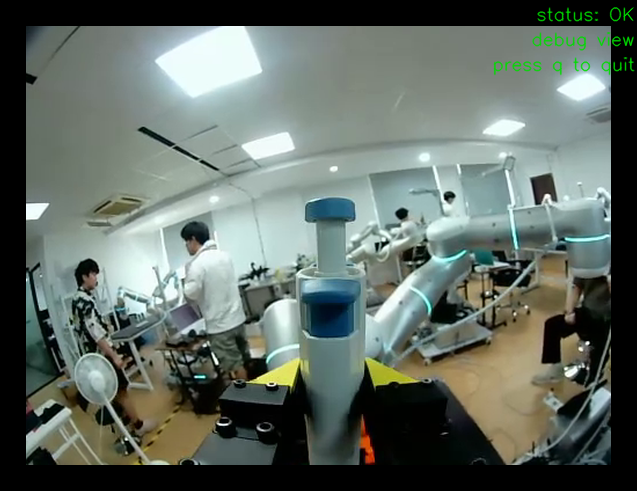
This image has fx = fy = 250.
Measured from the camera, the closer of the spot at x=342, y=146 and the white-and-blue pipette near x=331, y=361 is the white-and-blue pipette near x=331, y=361.
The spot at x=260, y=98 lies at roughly 6.1 ft from the camera.
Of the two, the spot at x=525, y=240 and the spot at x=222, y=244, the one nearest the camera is the spot at x=525, y=240.
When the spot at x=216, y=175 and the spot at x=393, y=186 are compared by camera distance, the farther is the spot at x=393, y=186.
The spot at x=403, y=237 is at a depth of 5.6 ft.
